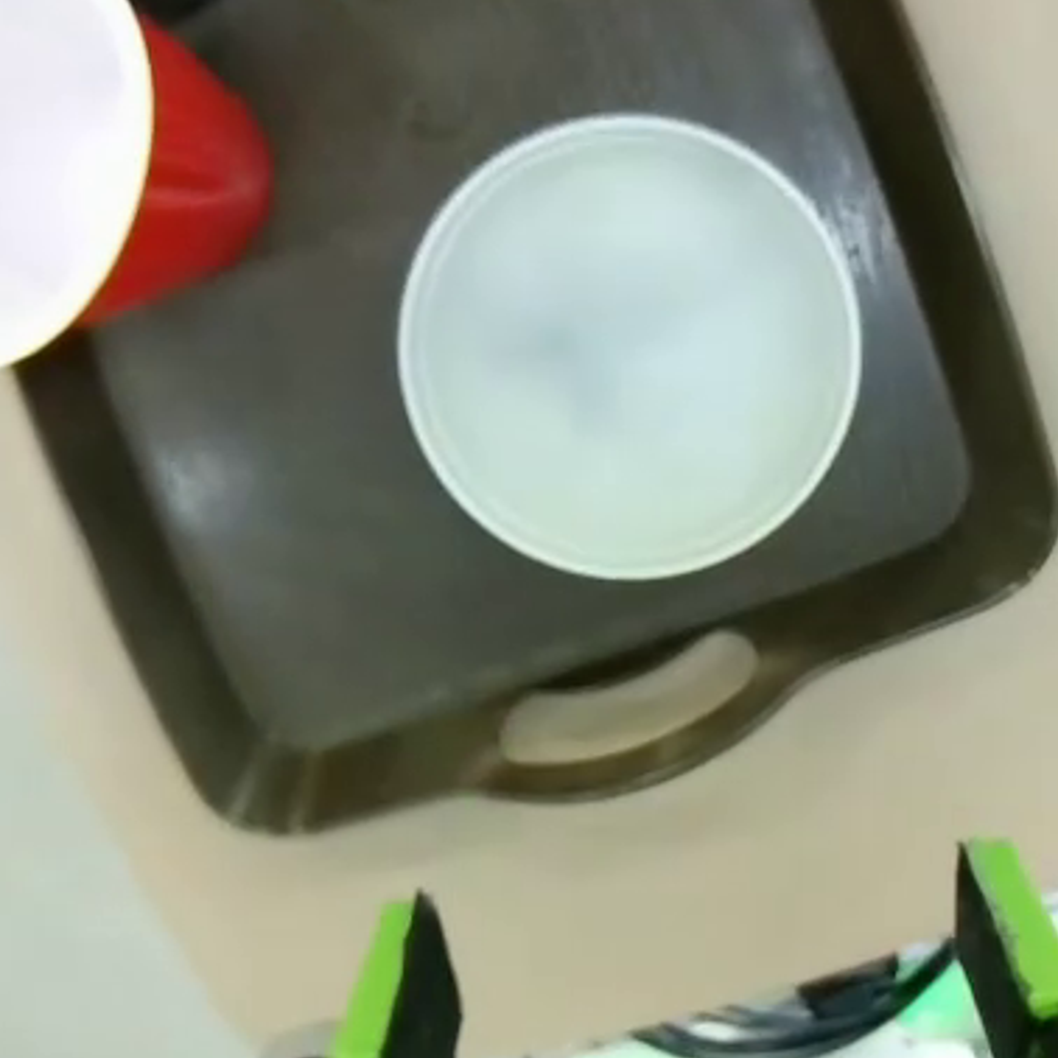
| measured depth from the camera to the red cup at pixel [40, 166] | 17.7 centimetres |
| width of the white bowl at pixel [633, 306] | 13.0 centimetres |
